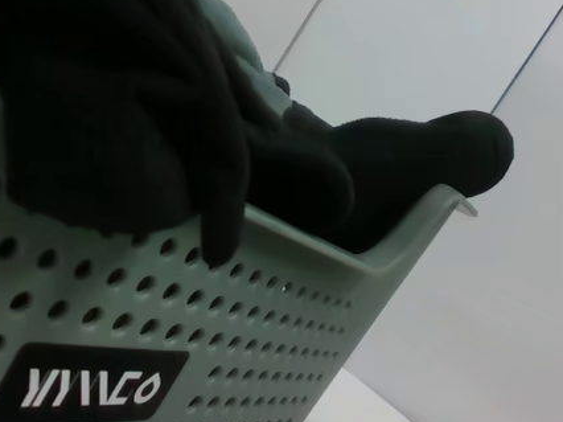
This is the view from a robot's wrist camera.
<question>what is distance of the surface at (124, 373) to the camera</question>
<answer>18 cm</answer>
<question>How far does the camera sit from the surface at (69, 212)?</question>
<answer>11 cm</answer>
<question>What's the range from the camera to the surface at (83, 270)?</question>
<answer>16 cm</answer>
<question>Could you figure out which of the surface at (250, 95) and the surface at (0, 119) is farther away?</question>
<answer>The surface at (250, 95)</answer>
